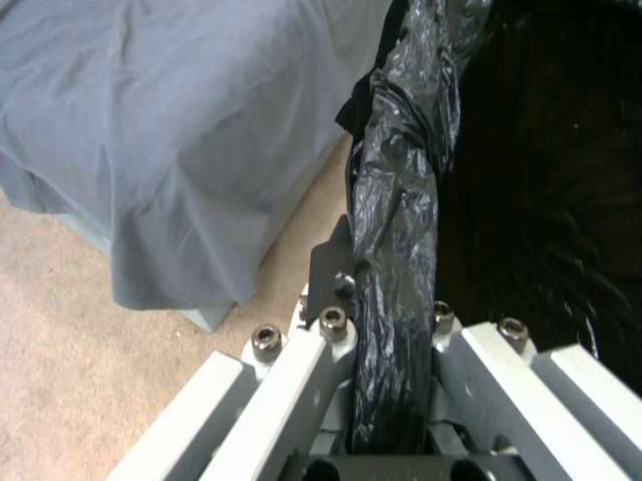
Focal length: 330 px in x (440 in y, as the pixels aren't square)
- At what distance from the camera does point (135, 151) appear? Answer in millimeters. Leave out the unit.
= 313
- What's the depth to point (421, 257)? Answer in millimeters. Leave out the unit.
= 99
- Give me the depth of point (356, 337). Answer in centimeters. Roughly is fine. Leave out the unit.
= 10
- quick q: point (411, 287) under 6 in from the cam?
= yes
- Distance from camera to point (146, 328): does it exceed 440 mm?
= yes
